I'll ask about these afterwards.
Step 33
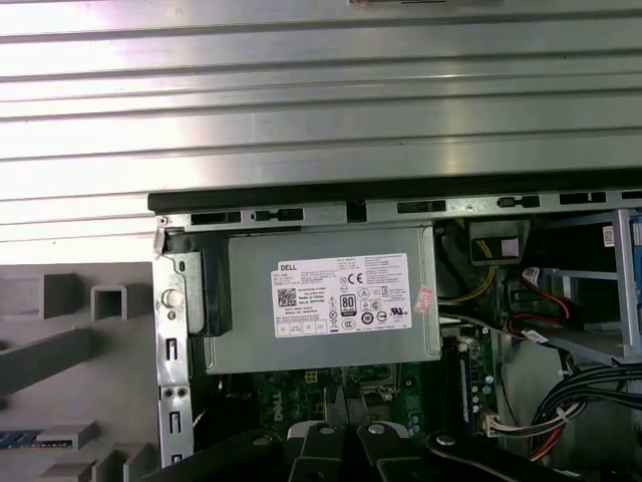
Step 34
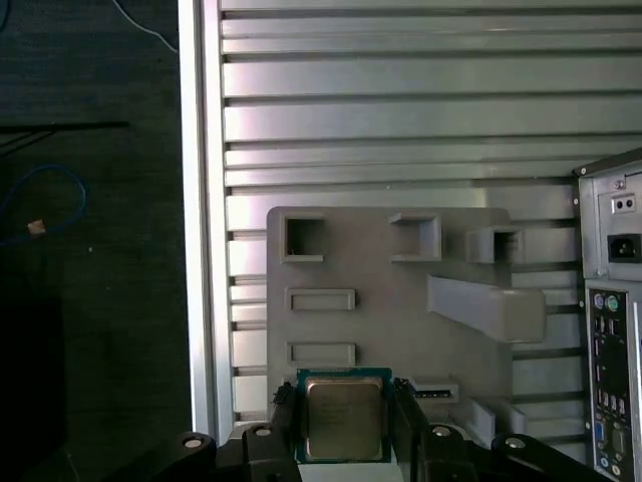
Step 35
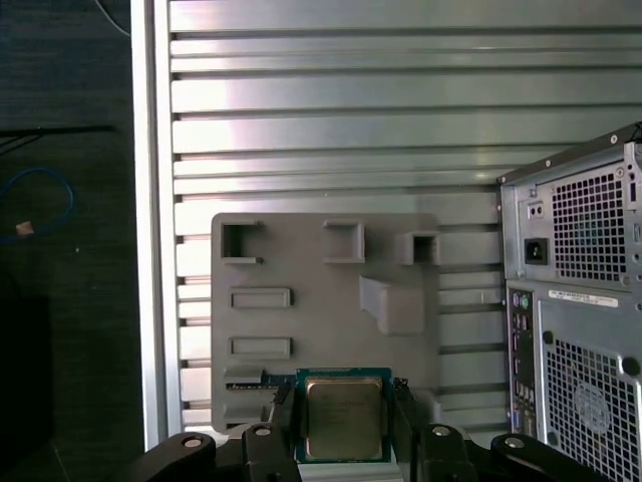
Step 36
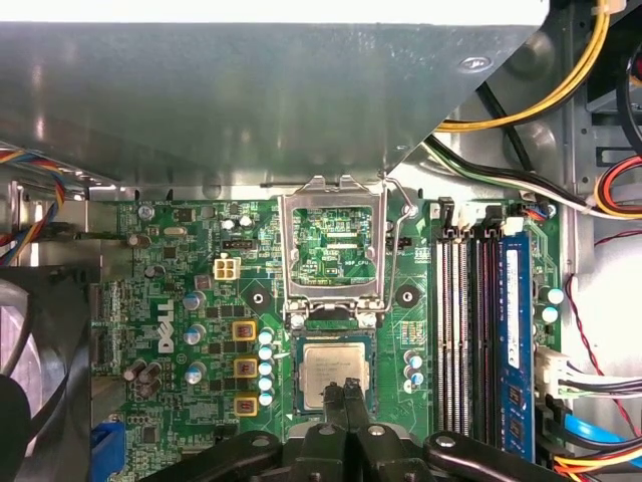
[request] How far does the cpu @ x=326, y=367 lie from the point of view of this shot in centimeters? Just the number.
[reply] 19.5
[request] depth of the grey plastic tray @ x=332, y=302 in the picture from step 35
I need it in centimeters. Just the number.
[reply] 38.0
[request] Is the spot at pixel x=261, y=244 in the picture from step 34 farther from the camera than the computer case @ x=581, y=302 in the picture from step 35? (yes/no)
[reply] Yes.
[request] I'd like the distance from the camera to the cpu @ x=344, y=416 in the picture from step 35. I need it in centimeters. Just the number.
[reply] 14.9
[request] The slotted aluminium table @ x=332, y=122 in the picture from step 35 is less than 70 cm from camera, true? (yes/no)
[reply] Yes.
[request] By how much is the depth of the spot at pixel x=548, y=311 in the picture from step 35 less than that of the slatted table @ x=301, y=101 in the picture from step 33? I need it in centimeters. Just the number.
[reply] 7.0
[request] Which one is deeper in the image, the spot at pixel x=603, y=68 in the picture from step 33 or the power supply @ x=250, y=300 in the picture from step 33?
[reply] spot at pixel x=603, y=68 in the picture from step 33
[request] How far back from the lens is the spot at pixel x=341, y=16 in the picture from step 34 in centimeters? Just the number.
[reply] 36.0
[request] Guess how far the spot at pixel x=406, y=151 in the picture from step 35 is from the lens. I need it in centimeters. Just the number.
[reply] 39.4
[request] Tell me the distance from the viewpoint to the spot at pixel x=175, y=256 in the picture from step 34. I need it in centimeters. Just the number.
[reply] 118.0
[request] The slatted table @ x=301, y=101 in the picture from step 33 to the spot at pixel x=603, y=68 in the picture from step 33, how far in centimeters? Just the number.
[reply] 30.6
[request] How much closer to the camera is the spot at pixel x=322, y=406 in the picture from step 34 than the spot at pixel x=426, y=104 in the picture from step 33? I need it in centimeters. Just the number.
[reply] 24.1
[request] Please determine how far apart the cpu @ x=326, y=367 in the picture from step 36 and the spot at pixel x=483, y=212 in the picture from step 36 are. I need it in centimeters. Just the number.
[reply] 10.7
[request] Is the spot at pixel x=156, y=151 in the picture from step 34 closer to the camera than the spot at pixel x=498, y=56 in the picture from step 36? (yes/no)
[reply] No.
